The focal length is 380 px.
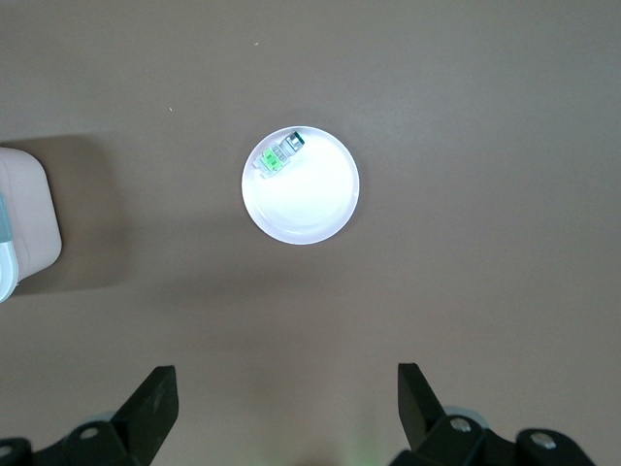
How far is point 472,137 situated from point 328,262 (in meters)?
0.301

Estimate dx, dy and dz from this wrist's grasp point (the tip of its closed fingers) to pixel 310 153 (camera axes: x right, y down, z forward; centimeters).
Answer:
(0.8, -18.7, 42.9)

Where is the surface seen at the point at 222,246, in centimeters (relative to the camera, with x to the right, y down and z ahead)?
(-15.0, 1.9, 62.7)

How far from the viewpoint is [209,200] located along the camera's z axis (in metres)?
0.613

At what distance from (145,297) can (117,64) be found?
0.380m

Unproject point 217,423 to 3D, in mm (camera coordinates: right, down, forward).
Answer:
(-176, 351, 692)

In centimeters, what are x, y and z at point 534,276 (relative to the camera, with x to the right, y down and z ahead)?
(36.9, 6.9, 62.1)

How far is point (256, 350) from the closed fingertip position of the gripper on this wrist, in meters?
0.526

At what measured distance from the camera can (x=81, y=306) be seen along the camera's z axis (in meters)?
0.655

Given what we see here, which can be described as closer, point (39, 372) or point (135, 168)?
point (135, 168)

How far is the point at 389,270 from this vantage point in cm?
62.6

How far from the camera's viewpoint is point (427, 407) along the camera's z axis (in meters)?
0.115

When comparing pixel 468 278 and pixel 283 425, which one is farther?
pixel 283 425

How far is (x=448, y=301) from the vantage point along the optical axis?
0.634 m

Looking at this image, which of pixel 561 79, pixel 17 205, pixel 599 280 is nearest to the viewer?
pixel 17 205

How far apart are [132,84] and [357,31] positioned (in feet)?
1.170

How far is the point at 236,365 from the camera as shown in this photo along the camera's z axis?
2.190 ft

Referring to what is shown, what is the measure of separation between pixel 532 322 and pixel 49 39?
2.963 ft

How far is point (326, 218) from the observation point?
2.004 ft

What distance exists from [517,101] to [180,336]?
26.51 inches

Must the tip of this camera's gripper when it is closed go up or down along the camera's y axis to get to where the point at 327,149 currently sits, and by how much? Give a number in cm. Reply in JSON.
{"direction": "up", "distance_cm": 19.2}

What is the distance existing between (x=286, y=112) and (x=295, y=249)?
0.220 metres

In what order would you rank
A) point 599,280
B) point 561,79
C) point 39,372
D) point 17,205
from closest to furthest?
point 17,205, point 561,79, point 599,280, point 39,372

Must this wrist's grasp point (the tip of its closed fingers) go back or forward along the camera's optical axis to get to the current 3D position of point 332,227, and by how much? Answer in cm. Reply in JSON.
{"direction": "forward", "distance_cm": 44.1}

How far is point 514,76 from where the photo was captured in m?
0.564

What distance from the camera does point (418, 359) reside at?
0.655m
